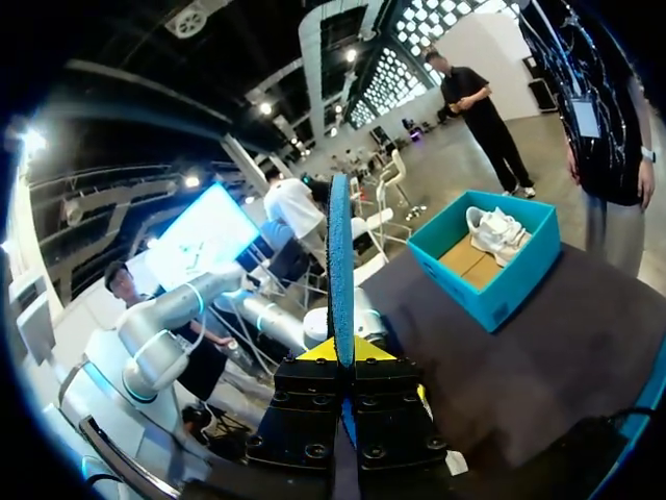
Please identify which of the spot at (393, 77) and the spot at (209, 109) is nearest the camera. spot at (209, 109)
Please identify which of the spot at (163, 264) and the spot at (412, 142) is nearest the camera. spot at (163, 264)
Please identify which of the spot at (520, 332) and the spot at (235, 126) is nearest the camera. spot at (520, 332)
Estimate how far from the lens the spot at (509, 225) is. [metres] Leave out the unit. 0.45
